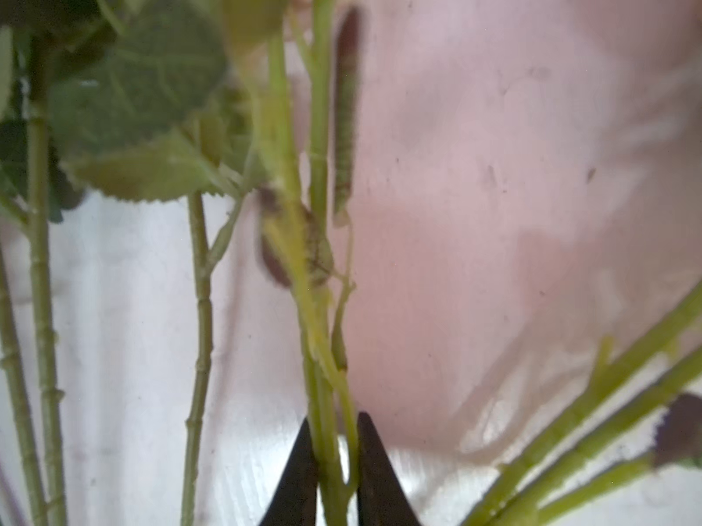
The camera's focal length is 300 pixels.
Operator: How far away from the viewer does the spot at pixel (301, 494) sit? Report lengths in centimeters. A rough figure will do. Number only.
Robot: 6
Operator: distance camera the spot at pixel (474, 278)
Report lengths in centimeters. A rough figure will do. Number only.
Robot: 9
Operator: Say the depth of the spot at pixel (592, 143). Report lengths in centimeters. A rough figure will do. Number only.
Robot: 8
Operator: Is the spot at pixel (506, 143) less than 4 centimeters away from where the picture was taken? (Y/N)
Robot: N
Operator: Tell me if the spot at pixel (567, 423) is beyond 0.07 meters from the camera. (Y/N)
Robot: Y
